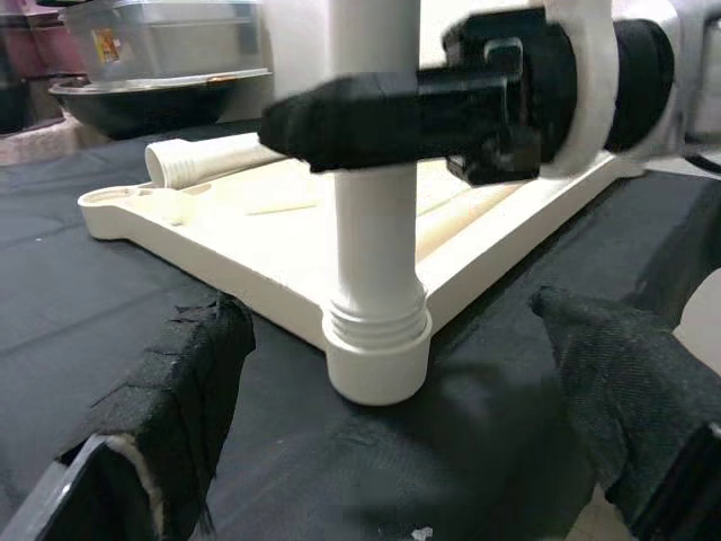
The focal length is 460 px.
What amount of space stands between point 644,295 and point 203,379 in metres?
0.303

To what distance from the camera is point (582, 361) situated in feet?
0.278

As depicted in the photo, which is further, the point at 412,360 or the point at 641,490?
the point at 412,360

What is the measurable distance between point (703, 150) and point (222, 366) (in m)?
0.195

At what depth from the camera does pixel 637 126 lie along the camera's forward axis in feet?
0.533

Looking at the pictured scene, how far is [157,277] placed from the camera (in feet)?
1.080

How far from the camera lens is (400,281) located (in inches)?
7.24

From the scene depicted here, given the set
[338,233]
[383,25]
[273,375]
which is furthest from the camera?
[273,375]

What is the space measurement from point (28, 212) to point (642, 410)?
0.569 meters

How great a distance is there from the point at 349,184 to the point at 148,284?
0.744 ft

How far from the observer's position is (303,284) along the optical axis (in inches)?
9.16

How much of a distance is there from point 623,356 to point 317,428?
0.155m

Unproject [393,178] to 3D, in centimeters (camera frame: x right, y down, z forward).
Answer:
(1.1, -3.2, 15.5)

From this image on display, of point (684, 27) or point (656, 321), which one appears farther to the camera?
point (684, 27)

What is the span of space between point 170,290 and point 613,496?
29.7 cm

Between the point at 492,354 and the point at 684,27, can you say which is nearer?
the point at 684,27

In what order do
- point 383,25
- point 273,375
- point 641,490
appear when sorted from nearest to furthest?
point 641,490
point 383,25
point 273,375

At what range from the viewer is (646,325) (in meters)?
0.077

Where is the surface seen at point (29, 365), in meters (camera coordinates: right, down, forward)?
(-0.190, 0.055, 0.259)

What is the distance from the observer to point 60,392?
0.774 ft

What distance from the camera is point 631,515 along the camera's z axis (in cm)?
6.6

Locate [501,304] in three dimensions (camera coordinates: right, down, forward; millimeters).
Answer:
(85, 20, 272)

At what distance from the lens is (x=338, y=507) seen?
169mm
